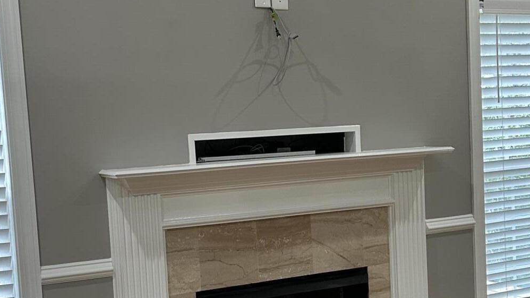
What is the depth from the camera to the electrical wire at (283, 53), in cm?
375.9
